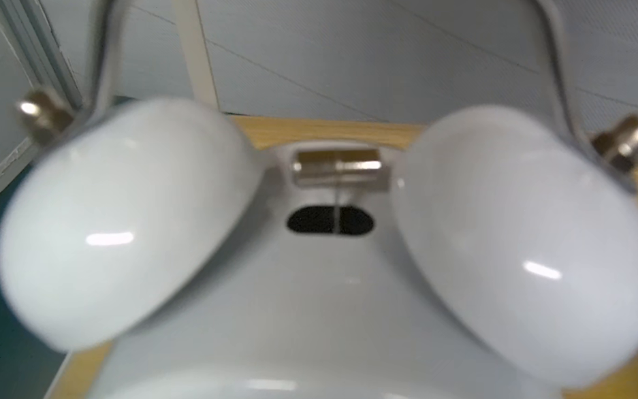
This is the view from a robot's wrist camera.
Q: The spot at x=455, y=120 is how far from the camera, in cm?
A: about 7 centimeters
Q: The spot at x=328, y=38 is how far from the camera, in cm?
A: about 45 centimeters
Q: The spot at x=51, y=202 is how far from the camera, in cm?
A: about 6 centimeters
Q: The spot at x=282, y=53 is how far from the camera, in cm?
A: about 47 centimeters
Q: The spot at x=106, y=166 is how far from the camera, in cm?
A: about 6 centimeters
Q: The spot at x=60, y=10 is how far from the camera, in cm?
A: about 51 centimeters
